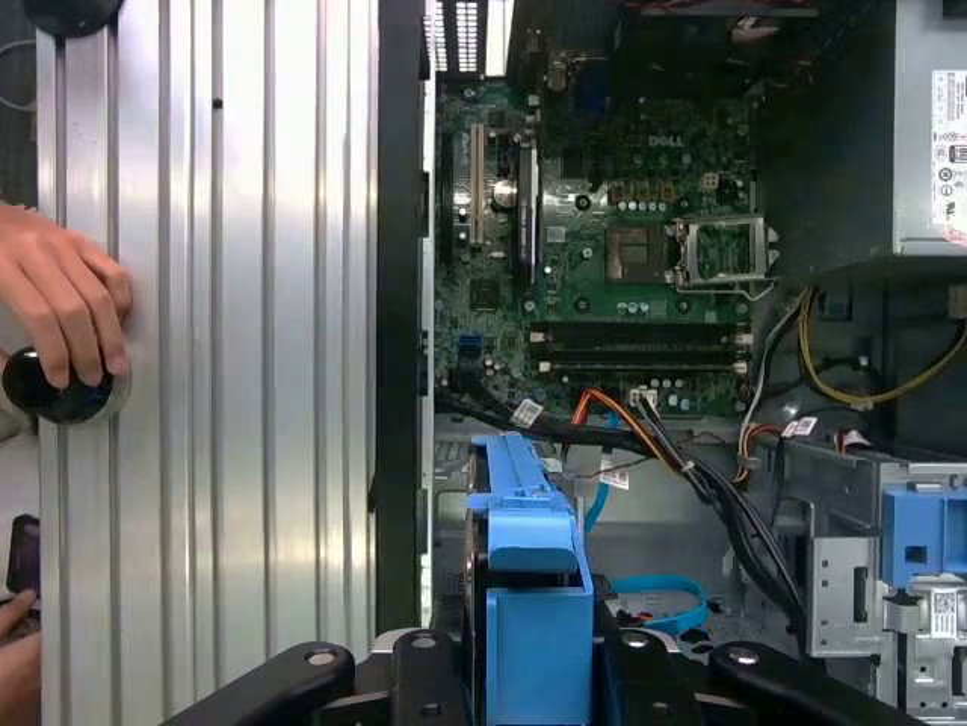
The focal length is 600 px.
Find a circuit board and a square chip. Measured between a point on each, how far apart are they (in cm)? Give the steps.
Circuit board: pixel (620, 182), depth ≈ 44.0 cm
Square chip: pixel (636, 248), depth ≈ 43.9 cm
Gap across the image ≈ 5.1 cm
Depth gap = 44.0 - 43.9 = 0.1 cm
Total distance = √(gap across the image² + depth gap²) = √(5.1² + 0.1²) = 5.1 cm
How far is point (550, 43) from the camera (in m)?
0.39
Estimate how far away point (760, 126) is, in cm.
44.1
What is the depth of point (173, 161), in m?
0.46
